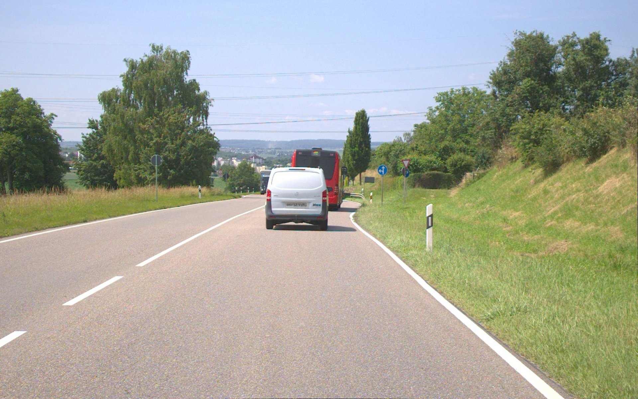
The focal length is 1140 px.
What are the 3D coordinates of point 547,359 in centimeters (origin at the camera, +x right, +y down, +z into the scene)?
(189, 134, 932)

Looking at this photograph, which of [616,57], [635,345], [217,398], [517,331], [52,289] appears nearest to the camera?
[217,398]

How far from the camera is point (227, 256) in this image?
21.5 meters

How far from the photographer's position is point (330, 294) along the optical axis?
49.2 ft

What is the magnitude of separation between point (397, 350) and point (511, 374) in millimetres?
1593

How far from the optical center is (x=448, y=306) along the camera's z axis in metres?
13.8

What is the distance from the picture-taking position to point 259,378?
8580 millimetres

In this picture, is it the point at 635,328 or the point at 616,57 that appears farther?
the point at 616,57

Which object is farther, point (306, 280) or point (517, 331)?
point (306, 280)

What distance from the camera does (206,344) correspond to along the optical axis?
10255 mm

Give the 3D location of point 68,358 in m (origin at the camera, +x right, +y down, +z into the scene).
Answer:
(-2.05, 1.34, 9.41)

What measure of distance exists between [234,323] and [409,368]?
3.08 m

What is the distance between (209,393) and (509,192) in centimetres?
3695

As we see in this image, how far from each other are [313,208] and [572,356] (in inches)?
944

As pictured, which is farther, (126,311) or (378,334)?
(126,311)

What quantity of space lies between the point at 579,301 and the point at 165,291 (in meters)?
5.30

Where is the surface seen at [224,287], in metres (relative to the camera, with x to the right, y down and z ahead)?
(-1.26, 1.24, 15.52)

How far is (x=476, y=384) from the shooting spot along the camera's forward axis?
8384 mm

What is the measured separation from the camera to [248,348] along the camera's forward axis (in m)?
10.1

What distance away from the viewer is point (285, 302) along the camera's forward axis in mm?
13864

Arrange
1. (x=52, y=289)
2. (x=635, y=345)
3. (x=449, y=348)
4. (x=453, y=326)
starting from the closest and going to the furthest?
(x=635, y=345)
(x=449, y=348)
(x=453, y=326)
(x=52, y=289)

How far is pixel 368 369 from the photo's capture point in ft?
29.7

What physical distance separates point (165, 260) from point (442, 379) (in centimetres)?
1207
